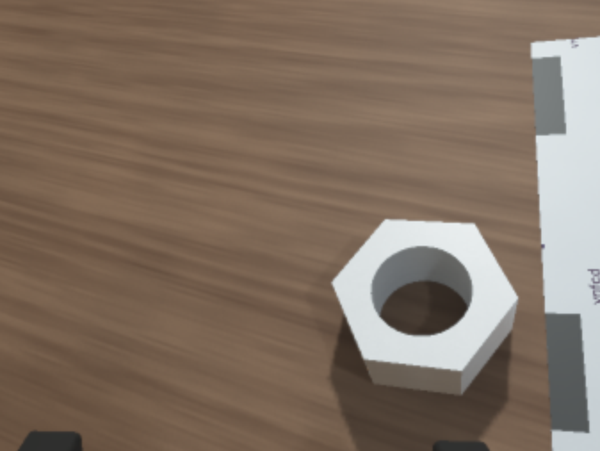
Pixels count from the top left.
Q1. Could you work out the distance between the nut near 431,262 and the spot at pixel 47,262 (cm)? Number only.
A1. 12.7

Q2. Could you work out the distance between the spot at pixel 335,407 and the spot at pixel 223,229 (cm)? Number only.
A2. 6.8

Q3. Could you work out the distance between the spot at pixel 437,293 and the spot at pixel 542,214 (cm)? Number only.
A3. 3.7

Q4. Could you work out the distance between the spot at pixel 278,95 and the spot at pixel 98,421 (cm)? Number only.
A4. 12.4

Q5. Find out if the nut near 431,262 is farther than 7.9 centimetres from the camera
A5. yes

